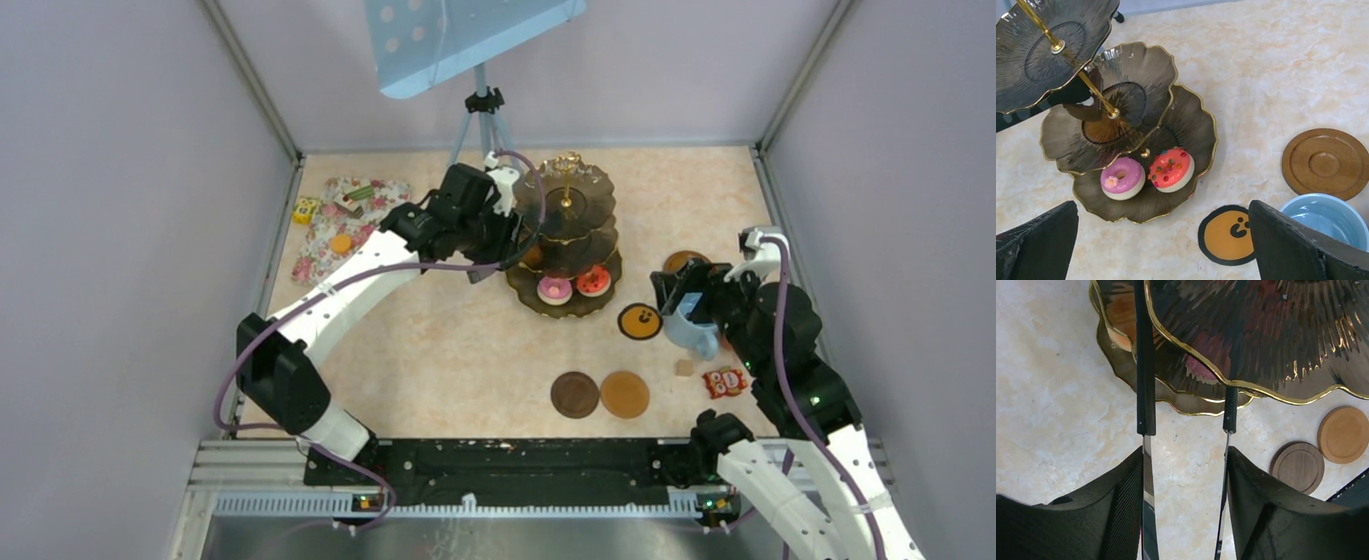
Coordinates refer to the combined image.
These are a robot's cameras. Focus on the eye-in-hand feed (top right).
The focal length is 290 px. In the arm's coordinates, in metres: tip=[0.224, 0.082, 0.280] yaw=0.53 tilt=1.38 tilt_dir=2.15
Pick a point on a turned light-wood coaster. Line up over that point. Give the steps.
Turned light-wood coaster: at (1326, 162)
Going straight down, the gripper lands at: (1226, 278)
Error right in the image ~ 0.150 m
Error up in the image ~ 0.140 m
Image right, in the arm's axes = (cos(yaw), sin(yaw)) = (cos(0.53), sin(0.53)) = (0.863, 0.506)
Image up, in the arm's axes = (-sin(yaw), cos(yaw)) = (-0.506, 0.863)
Move = error right * image right + error up * image up = 0.150 * (0.863, 0.506) + 0.140 * (-0.506, 0.863) = (0.059, 0.197) m
Goal = tip + move = (0.224, 0.082) + (0.059, 0.197) = (0.283, 0.279) m
Length of the move = sqrt(0.059**2 + 0.197**2) = 0.206 m
Lined up already (within 0.02 m)? 0.206 >= 0.02, so no
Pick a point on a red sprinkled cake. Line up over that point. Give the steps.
Red sprinkled cake: at (1171, 169)
Going straight down, the gripper lands at: (1226, 278)
Error right in the image ~ -0.059 m
Error up in the image ~ 0.141 m
Image right, in the arm's axes = (cos(yaw), sin(yaw)) = (cos(0.53), sin(0.53)) = (0.863, 0.506)
Image up, in the arm's axes = (-sin(yaw), cos(yaw)) = (-0.506, 0.863)
Move = error right * image right + error up * image up = -0.059 * (0.863, 0.506) + 0.141 * (-0.506, 0.863) = (-0.122, 0.092) m
Goal = tip + move = (0.224, 0.082) + (-0.122, 0.092) = (0.102, 0.174) m
Length of the move = sqrt((-0.122)**2 + 0.092**2) = 0.153 m
Lined up already (within 0.02 m)? 0.153 >= 0.02, so no
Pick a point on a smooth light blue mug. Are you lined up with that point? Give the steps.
Smooth light blue mug: at (1324, 218)
Going straight down, the gripper lands at: (1226, 278)
Error right in the image ~ 0.126 m
Error up in the image ~ 0.058 m
Image right, in the arm's axes = (cos(yaw), sin(yaw)) = (cos(0.53), sin(0.53)) = (0.863, 0.506)
Image up, in the arm's axes = (-sin(yaw), cos(yaw)) = (-0.506, 0.863)
Move = error right * image right + error up * image up = 0.126 * (0.863, 0.506) + 0.058 * (-0.506, 0.863) = (0.079, 0.114) m
Goal = tip + move = (0.224, 0.082) + (0.079, 0.114) = (0.303, 0.196) m
Length of the move = sqrt(0.079**2 + 0.114**2) = 0.139 m
Lined up (within 0.02 m)? 0.139 >= 0.02, so no
